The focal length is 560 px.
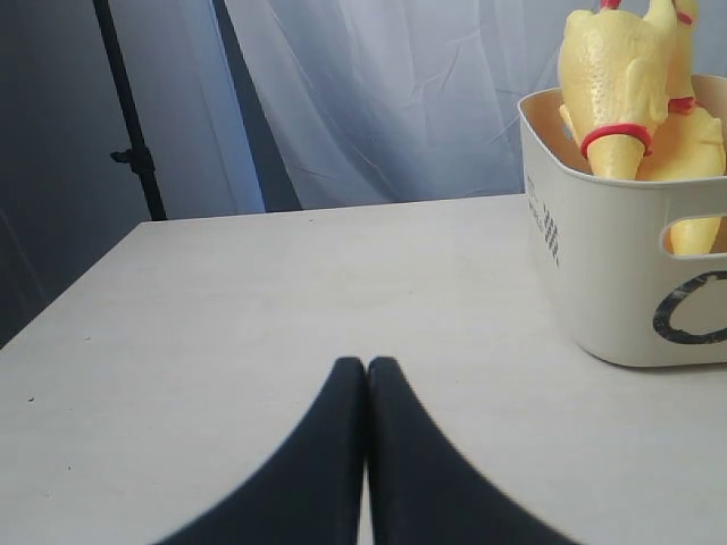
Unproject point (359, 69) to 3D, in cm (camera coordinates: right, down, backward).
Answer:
(-0.4, -26.1, -82.5)

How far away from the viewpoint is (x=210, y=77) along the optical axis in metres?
1.009

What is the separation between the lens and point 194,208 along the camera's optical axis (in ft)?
3.856

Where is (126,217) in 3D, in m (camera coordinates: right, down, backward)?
(-0.475, -0.060, -1.134)

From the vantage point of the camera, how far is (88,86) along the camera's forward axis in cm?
99.9

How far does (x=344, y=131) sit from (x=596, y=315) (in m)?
0.614

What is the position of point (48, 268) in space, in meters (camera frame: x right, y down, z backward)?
(-0.747, 0.051, -1.344)

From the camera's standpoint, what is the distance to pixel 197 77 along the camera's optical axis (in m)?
1.023

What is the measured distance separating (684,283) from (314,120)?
27.11 inches

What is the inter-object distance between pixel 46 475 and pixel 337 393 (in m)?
0.373

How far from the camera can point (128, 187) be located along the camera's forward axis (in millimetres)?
1081

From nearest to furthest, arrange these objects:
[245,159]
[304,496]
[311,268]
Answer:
[304,496] → [311,268] → [245,159]

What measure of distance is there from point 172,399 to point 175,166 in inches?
30.32

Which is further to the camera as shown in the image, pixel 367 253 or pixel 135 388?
pixel 367 253

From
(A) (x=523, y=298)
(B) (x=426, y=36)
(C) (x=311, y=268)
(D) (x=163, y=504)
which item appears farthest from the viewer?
(B) (x=426, y=36)

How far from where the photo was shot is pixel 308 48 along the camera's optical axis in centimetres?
84.6

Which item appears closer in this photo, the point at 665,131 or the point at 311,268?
the point at 665,131

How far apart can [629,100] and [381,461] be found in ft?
1.371

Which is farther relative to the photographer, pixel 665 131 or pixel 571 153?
pixel 571 153

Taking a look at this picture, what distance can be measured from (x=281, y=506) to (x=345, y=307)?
17.51 inches

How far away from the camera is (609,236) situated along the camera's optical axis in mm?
342

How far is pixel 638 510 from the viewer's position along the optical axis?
0.982 ft

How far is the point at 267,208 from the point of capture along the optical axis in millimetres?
1104
